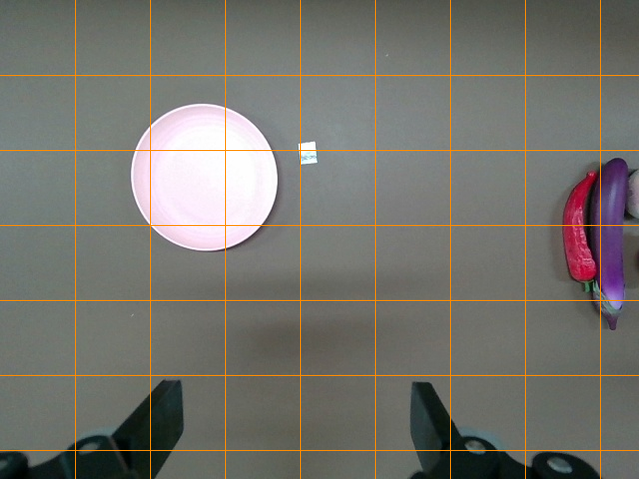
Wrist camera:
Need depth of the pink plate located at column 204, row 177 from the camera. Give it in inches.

The pink plate located at column 204, row 177 sits about 21.4 inches away.

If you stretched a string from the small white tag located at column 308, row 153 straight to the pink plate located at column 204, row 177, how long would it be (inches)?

Close to 5.9 inches.

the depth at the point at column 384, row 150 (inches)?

About 21.7 inches.

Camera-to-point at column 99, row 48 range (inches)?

Roughly 20.7 inches from the viewpoint.

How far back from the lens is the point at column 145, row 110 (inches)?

That's 21.1 inches.

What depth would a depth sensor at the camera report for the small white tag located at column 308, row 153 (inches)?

The small white tag located at column 308, row 153 sits about 21.6 inches away.

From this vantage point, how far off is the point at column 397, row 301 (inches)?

Its depth is about 22.6 inches.

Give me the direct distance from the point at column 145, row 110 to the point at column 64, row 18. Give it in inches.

Looks like 6.2 inches.

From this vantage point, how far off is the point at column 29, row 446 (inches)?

The depth is 22.9 inches.

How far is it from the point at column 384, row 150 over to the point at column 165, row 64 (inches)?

Roughly 12.9 inches in a straight line.

